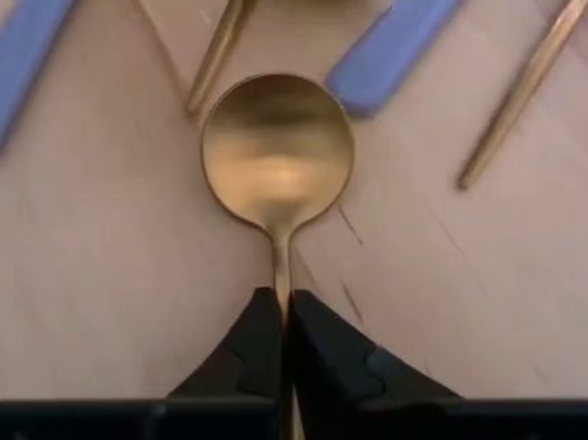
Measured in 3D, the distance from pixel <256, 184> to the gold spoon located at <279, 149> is 0.4 inches.
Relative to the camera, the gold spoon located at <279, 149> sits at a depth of 4.3 inches.
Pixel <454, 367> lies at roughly 4.1 inches from the camera.
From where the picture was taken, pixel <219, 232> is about 4.3 inches away.
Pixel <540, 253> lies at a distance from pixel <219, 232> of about 3.1 inches.
